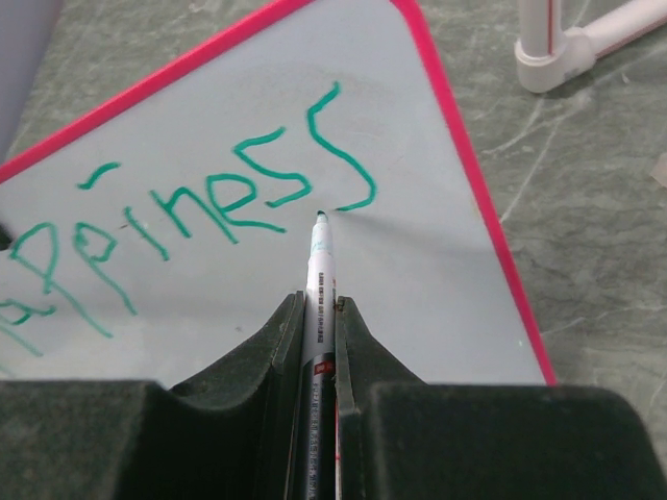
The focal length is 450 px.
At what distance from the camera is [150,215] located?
199 mm

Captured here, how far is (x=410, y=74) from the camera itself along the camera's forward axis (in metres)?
0.15

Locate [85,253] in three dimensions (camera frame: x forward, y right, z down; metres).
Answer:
(0.217, -0.119, 0.002)

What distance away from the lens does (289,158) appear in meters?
0.18

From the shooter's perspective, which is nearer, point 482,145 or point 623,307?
point 623,307

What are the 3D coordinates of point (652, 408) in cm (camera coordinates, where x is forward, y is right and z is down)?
(27.8, 20.0, 9.9)

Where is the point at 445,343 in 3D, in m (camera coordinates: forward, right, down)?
(0.231, 0.057, 0.048)

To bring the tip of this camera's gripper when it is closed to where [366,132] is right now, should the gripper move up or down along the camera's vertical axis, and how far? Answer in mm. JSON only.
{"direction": "up", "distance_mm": 61}

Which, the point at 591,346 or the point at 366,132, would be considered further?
the point at 591,346

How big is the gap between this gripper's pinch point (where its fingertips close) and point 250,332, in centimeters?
10.9

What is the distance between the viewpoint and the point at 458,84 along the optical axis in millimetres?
385

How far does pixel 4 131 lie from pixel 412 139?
75.1 cm

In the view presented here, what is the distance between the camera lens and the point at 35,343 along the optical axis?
265 millimetres

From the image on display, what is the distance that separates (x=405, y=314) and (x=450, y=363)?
4.2 centimetres

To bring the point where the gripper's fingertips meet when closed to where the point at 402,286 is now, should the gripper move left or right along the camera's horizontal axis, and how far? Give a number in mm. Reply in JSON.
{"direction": "right", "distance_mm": 37}

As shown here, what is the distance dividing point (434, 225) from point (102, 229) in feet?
0.49

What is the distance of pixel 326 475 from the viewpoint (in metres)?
0.09

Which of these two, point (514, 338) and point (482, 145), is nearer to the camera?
point (514, 338)

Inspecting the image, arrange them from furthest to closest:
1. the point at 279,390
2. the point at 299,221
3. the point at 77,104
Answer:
1. the point at 77,104
2. the point at 299,221
3. the point at 279,390

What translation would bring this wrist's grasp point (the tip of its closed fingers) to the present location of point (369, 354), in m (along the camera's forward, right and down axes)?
(-0.055, 0.012, 0.004)

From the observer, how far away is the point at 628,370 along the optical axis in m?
0.29

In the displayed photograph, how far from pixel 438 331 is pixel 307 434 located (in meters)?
0.14

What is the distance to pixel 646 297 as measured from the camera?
0.29 m

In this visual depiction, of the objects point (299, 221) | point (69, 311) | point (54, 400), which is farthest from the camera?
point (69, 311)

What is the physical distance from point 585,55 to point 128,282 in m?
0.34

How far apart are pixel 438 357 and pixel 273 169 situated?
133mm

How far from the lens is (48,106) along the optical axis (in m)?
0.64
